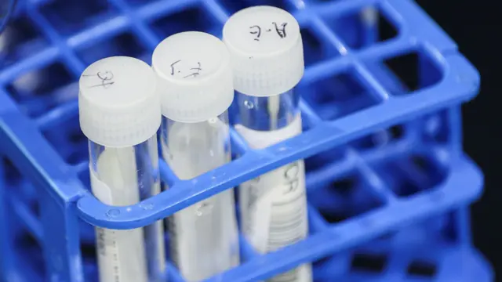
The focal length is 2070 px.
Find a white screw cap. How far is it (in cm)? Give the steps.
Pixel: (118, 102)
Opposite edges: (114, 56), (122, 146)
Size in the image = sqrt((122 - 114)**2 + (146 - 56)**2) = 90 px
Real size ~ 1.8 cm
Distance = focal length * real size / size in the image = 2070 * 1.8 / 90 = 41.4 cm
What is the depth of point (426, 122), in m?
0.500
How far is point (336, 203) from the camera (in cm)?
51.9
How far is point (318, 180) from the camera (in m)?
0.486
